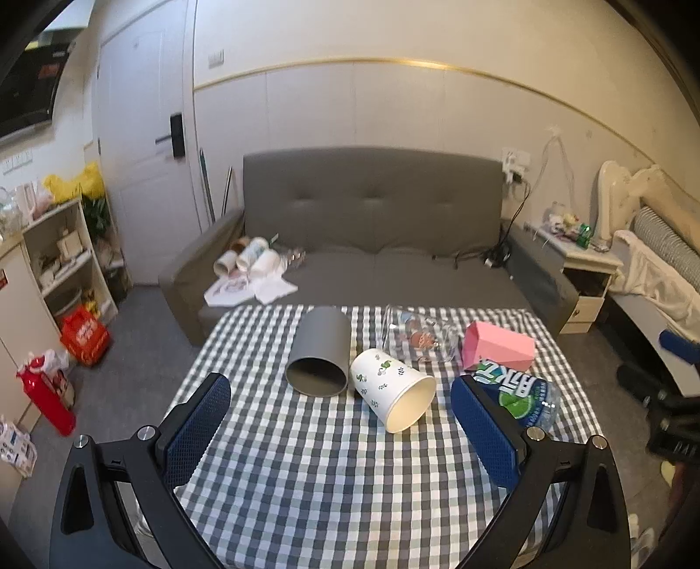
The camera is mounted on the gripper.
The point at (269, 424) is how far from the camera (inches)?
11.0 in.

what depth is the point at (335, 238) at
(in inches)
44.8 in.

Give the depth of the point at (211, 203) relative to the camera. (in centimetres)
114.9 cm.

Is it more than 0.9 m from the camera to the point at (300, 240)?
Yep.

